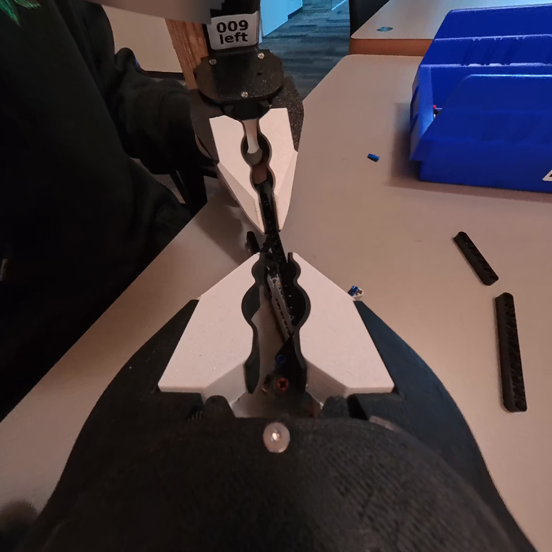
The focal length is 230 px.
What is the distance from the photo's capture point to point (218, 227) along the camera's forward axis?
0.26 meters

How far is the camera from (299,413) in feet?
0.52

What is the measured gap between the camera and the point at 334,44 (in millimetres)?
2880

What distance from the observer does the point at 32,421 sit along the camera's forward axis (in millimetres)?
170

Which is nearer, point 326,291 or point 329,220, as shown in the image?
point 326,291

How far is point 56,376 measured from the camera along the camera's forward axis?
0.19 m

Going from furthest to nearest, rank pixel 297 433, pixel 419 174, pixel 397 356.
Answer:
pixel 419 174 > pixel 397 356 > pixel 297 433

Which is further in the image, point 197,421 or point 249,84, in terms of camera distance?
point 249,84

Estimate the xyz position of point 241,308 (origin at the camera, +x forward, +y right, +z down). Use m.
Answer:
(0.090, -0.014, 0.013)

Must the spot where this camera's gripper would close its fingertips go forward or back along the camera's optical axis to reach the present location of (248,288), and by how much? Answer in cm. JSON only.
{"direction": "back", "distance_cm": 5.2}

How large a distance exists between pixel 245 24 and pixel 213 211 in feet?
0.53

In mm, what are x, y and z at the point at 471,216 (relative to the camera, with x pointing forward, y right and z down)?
(238, 201, -61)

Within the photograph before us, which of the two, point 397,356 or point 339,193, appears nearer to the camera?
point 397,356

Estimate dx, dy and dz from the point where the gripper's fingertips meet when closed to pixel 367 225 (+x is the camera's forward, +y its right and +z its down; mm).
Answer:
(93, 97, -39)

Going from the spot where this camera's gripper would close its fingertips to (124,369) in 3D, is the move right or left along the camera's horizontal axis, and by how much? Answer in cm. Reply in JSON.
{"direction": "left", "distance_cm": 4.4}

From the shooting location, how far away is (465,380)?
16.0 centimetres

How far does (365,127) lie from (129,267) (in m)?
0.38

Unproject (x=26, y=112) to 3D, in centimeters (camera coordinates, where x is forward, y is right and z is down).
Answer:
(18.0, -19.4, -12.7)

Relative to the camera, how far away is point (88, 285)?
225mm

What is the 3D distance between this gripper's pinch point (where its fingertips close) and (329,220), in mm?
127

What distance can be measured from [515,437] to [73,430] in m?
0.29

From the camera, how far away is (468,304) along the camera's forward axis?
0.617 feet

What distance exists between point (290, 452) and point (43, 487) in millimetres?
207

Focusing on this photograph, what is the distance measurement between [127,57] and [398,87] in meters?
0.43

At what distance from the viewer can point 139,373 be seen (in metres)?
0.07

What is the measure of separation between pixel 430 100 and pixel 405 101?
0.456 ft

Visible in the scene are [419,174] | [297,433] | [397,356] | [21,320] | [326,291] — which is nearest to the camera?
[297,433]
